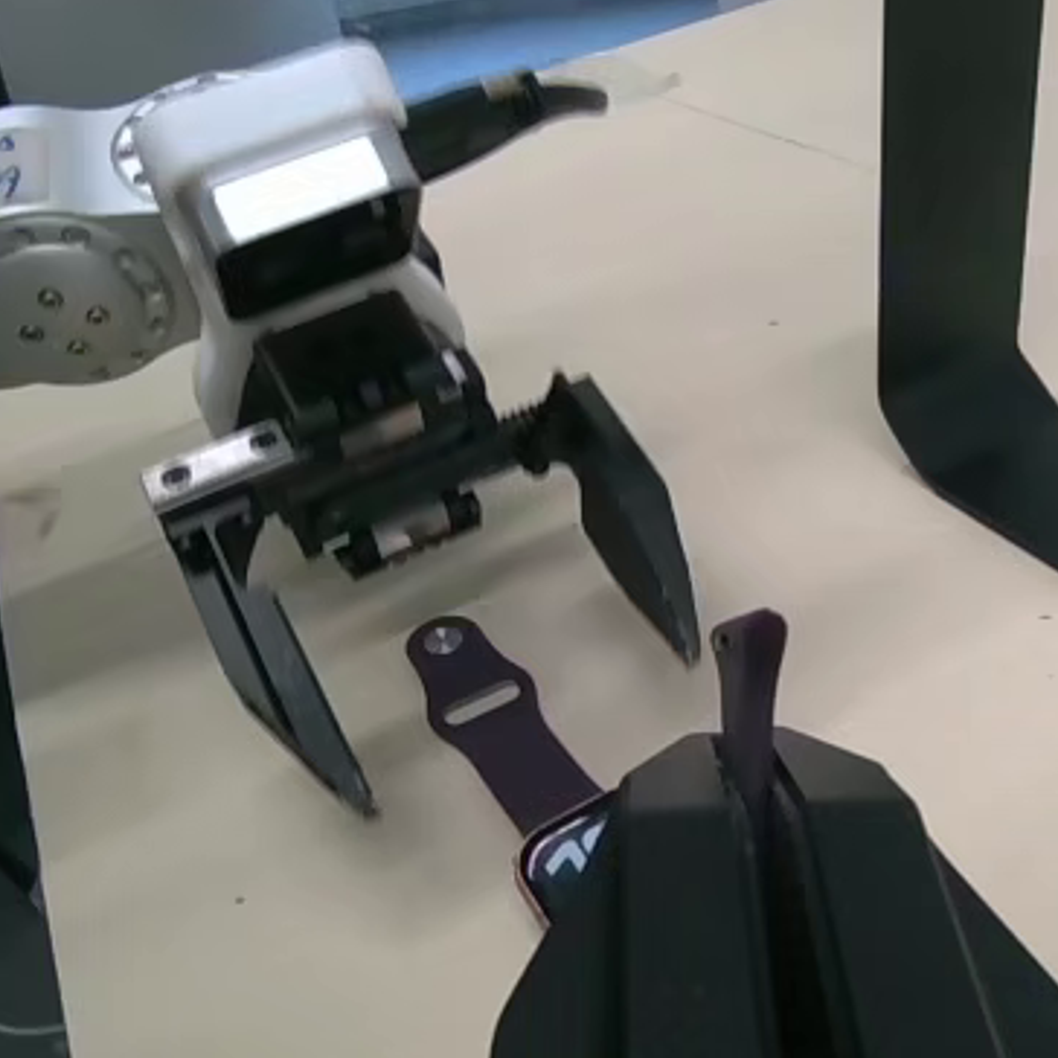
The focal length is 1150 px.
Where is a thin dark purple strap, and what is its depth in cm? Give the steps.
Location: (533, 774)
Endpoints: (455, 746), (537, 691)
Span in the image = √((537 - 455)² + (746 - 691)²) = 99 px
Actual span ≈ 2.3 cm
Depth = focal length × actual span / span in the image = 1150 × 2.3 / 99 = 26.7 cm
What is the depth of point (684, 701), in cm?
26.8
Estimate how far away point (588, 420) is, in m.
0.265
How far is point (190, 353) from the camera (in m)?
0.466
